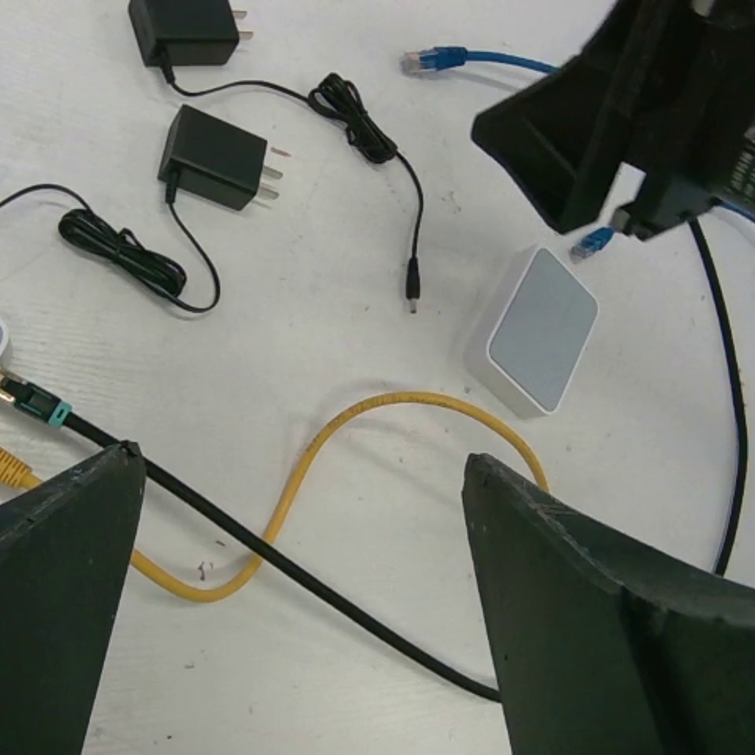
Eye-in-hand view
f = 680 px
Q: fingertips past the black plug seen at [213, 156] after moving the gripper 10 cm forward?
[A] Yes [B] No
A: [B]
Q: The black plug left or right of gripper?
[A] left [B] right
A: [A]
